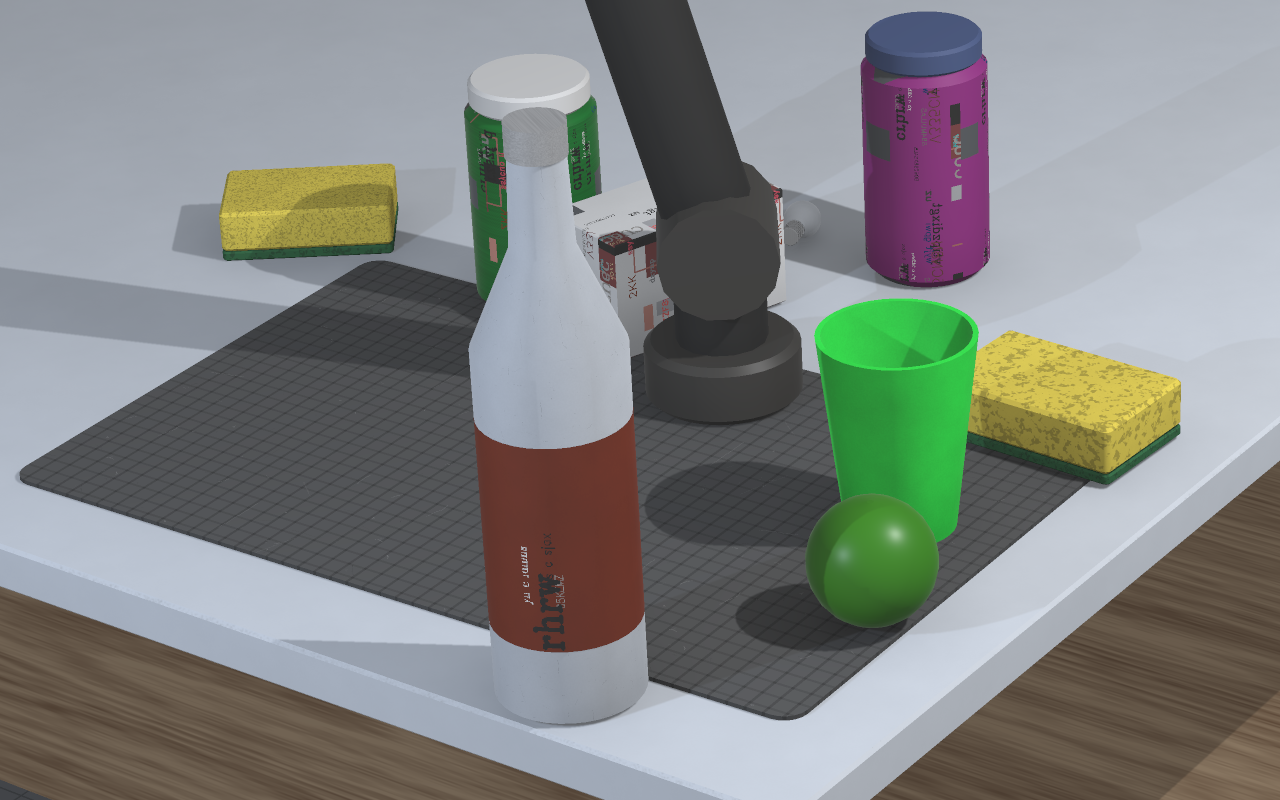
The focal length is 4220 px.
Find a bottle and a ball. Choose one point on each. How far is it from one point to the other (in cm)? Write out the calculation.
Bottle: at (556, 456), depth ≈ 197.8 cm
Ball: at (872, 560), depth ≈ 207.1 cm
Difference in the image plane ≈ 16.2 cm
Depth difference = 207.1 - 197.8 = 9.3 cm
Total distance = √(difference in the image plane² + depth difference²) = √(16.2² + 9.3²) = 18.7 cm
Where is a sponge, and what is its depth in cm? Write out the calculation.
Pixel: (309, 212)
Edge pixels: (219, 216), (397, 207)
Size in pixels = √((397 - 219)² + (216 - 207)²) = 178 px
Real size ≈ 10.7 cm
Depth = focal length × real size / size in pixels = 4220 × 10.7 / 178 = 253.7 cm
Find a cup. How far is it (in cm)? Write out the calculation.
Pixel: (900, 401)
Edge pixels: (878, 493), (900, 298)
Size in pixels = √((900 - 878)² + (493 - 298)²) = 196 px
Real size ≈ 10.6 cm
Depth = focal length × real size / size in pixels = 4220 × 10.6 / 196 = 228.2 cm
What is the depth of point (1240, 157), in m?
2.61
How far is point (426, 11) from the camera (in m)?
2.90
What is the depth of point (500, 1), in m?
2.91
